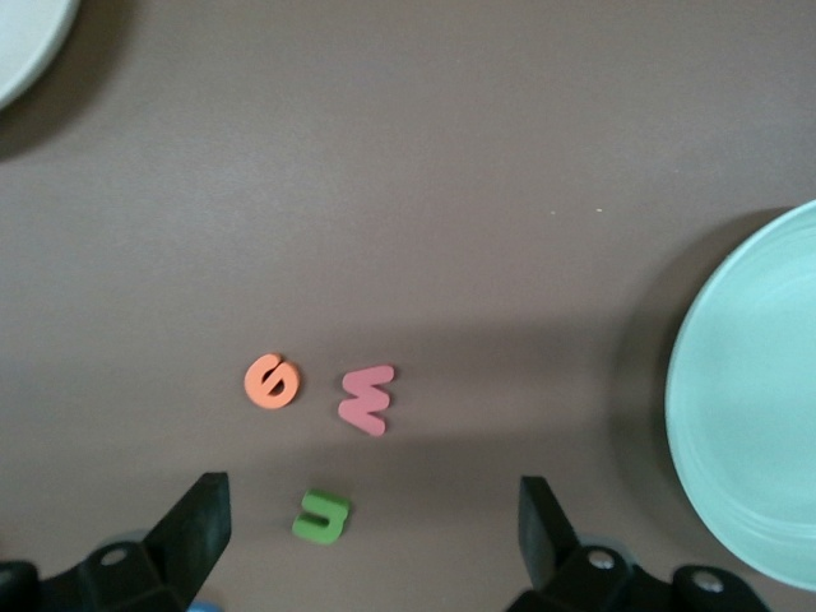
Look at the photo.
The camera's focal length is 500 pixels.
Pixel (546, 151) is 0 centimetres above the table.
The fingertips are 9 centimetres off the table.
